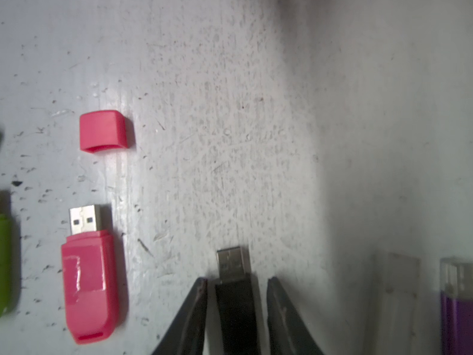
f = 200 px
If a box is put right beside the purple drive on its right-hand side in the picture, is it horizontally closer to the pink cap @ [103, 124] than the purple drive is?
No
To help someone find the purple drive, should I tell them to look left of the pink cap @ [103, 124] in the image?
No
